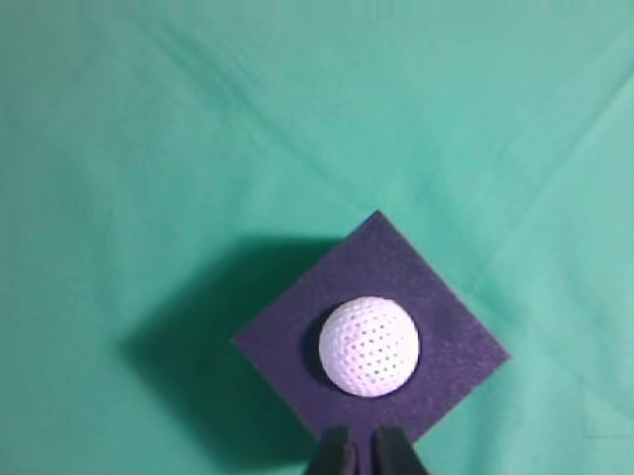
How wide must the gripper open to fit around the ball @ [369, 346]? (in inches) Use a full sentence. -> A grasp on the ball @ [369, 346] requires a jaw opening of about 1.6 in.
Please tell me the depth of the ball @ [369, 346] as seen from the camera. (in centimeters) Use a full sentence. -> The estimated depth of the ball @ [369, 346] from the camera is 25.6 cm.
